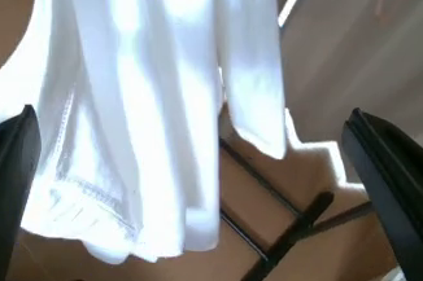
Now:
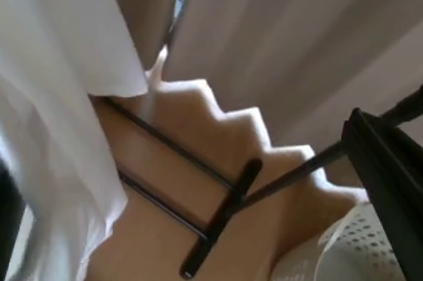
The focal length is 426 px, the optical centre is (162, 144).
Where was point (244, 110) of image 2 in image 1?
[322, 143]
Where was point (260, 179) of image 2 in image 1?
[329, 210]
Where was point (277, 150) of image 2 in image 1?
[350, 186]
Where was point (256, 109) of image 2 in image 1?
[334, 143]
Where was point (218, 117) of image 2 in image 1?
[295, 146]
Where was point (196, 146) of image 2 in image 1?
[269, 170]
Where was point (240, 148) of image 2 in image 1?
[314, 179]
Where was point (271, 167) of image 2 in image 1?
[342, 201]
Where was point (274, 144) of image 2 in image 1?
[348, 180]
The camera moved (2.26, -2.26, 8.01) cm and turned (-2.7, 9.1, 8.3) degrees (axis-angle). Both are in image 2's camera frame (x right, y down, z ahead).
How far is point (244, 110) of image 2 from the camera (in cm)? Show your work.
Same point in image 1: (322, 143)
Lens distortion: small
With the camera's turn undone = (322, 143) rotated by (2.7, -9.1, -8.3) degrees = (246, 106)
Parallax in y = 106 - 110 = -4 px, too small to triangulate
Depth by eye ~ 130.2 cm
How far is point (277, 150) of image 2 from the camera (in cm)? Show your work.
Same point in image 1: (350, 186)
Lens distortion: small
With the camera's turn undone = (350, 186) rotated by (2.7, -9.1, -8.3) degrees = (276, 143)
Parallax in y = 143 - 150 = -7 px, too small to triangulate
Depth by eye ~ 131.2 cm
